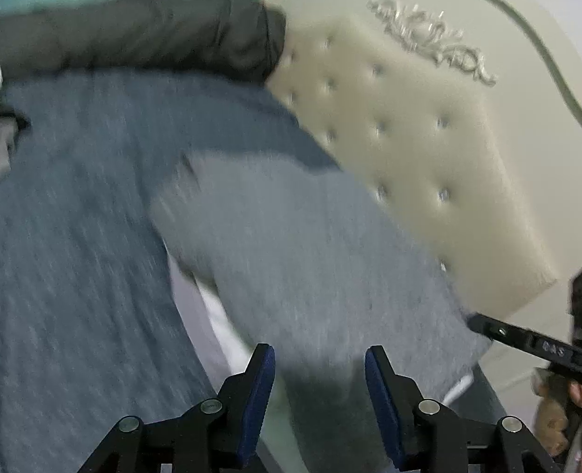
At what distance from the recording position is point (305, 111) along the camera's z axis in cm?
70.8

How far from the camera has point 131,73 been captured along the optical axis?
0.59 m

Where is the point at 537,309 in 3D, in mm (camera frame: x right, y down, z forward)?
(419, 109, 350)

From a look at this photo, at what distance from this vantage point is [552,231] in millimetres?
327

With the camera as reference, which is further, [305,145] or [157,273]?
[305,145]

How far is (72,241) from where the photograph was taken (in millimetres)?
277

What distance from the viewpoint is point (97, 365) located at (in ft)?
0.68

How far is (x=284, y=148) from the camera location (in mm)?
612

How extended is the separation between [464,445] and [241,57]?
87.5 centimetres

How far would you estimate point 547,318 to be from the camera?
33.3 centimetres

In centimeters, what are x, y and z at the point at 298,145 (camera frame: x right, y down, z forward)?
(1.3, -21.0, 64.0)

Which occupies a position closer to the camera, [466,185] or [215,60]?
[466,185]

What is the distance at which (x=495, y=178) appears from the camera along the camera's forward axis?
15.40 inches

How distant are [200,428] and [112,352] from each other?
0.751 ft

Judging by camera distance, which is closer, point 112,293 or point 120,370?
point 120,370

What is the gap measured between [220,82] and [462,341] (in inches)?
32.69

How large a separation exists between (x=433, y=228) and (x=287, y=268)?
38.5 centimetres
